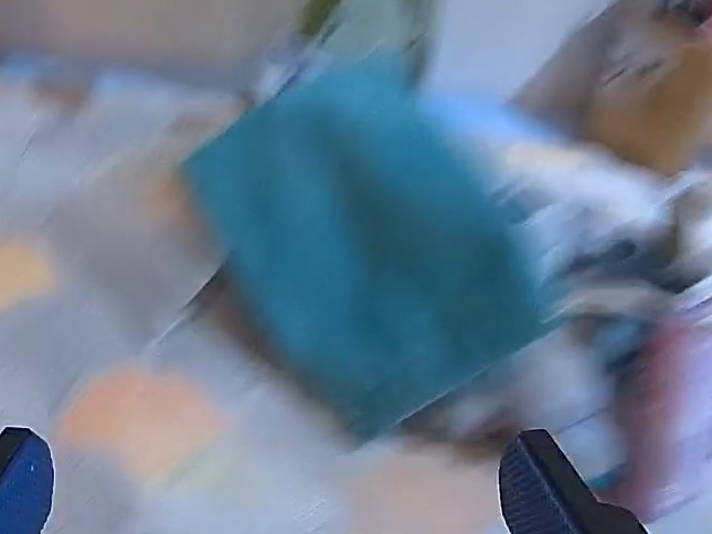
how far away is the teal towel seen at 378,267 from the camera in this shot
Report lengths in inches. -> 8.8 inches
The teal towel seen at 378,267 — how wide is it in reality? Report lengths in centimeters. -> 9.2 centimeters
